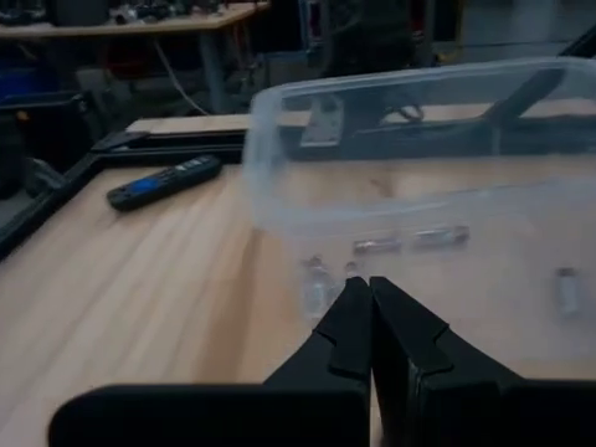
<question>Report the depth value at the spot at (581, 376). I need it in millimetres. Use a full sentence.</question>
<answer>The distance between the lens and the spot at (581, 376) is 241 mm.</answer>
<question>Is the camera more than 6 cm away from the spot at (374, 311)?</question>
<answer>yep</answer>
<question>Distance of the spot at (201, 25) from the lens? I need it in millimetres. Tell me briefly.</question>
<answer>The spot at (201, 25) sits 2152 mm from the camera.</answer>
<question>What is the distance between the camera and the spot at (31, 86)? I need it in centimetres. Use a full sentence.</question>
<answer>Looking through the camera, the spot at (31, 86) is about 261.0 cm away.</answer>
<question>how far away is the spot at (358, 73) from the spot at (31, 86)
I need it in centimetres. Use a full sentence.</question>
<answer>The segment joining the spot at (31, 86) and the spot at (358, 73) has a length of 284.8 cm.</answer>
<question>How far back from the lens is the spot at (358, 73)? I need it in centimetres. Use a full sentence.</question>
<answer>The spot at (358, 73) has a depth from the camera of 45.5 cm.</answer>
